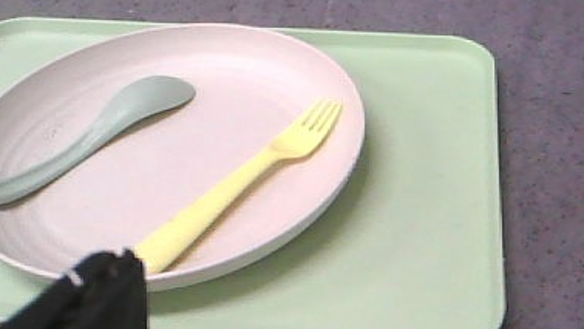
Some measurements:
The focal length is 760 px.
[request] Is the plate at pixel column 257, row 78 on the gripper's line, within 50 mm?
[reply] no
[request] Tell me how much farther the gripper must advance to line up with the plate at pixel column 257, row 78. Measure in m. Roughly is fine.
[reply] I'd say 0.37 m.
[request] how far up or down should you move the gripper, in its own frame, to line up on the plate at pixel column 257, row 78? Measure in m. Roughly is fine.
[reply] It's 0.10 m down in the gripper's frame.
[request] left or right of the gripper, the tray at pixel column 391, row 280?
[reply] It's right for the tray at pixel column 391, row 280.
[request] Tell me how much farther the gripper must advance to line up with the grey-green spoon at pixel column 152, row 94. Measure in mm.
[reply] Something like 341 mm.
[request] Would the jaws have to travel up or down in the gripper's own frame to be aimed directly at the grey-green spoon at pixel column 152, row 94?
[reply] It's down in the gripper's frame.
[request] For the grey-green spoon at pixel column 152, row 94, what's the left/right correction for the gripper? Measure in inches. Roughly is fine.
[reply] Around 5 in to the left.
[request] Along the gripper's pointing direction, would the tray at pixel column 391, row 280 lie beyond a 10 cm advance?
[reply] yes
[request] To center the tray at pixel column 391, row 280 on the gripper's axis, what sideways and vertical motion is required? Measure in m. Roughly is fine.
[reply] Go 0.02 m to the right and 0.14 m down.
